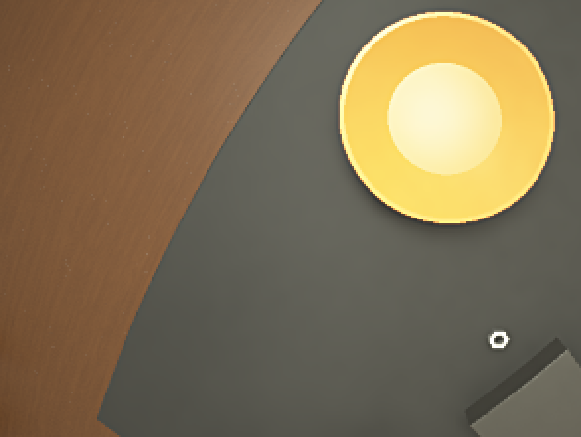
Q: What's the z-distance of the point at x=295, y=329 from the camera? I need it in centimetres.
A: The point at x=295, y=329 sits 32.5 cm from the camera.
Q: Tell me the distance from the viewpoint to the plate @ x=447, y=117. I need it in centimetres.
A: Seen from the camera, the plate @ x=447, y=117 lies at a depth of 28.2 cm.
Q: Can you see whether the point at x=455, y=434 or the box @ x=548, y=422 is farther from the camera?
A: Of the point at x=455, y=434 and the box @ x=548, y=422, the more remote from the camera is the point at x=455, y=434.
Q: Checking: how far is the point at x=24, y=155 from my camera right now? I need it in centimetres.
A: Looking through the camera, the point at x=24, y=155 is about 135.5 cm away.
